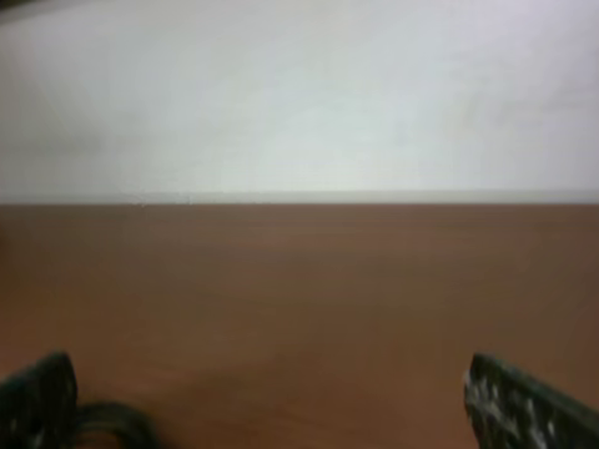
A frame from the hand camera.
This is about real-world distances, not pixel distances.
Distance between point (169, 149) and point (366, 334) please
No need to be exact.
That's roughly 52 cm.
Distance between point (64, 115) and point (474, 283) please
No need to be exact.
That's roughly 79 cm.
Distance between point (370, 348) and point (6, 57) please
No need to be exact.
That's roughly 87 cm.
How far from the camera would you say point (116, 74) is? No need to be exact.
About 70 cm.
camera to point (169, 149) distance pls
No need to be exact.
Looks like 74 cm.
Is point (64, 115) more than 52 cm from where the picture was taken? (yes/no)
yes
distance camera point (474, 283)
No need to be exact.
Looks like 45 cm.
